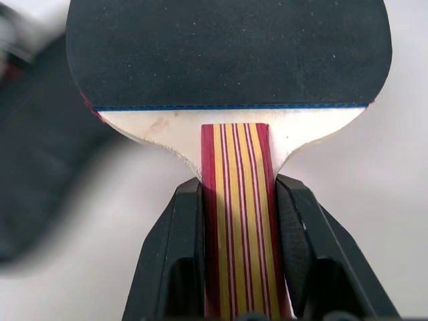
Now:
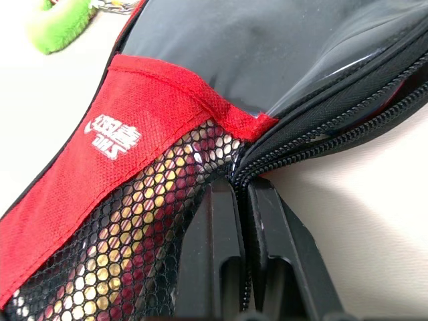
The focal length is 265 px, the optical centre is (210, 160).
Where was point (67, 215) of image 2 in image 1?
out of view
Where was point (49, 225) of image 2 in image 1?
out of view
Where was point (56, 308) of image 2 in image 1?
out of view
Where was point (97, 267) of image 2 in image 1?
out of view
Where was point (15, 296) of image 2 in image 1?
out of view
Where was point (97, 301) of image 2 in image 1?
out of view
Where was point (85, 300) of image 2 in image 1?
out of view
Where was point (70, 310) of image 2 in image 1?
out of view
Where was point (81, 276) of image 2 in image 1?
out of view
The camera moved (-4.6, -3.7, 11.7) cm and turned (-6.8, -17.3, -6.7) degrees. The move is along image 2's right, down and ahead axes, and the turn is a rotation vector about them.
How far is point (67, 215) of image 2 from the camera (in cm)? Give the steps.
Same point in image 1: out of view, so can't triangulate
Estimated depth: about 10.8 cm
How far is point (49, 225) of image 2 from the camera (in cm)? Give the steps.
Same point in image 1: out of view, so can't triangulate
Estimated depth: about 11.1 cm
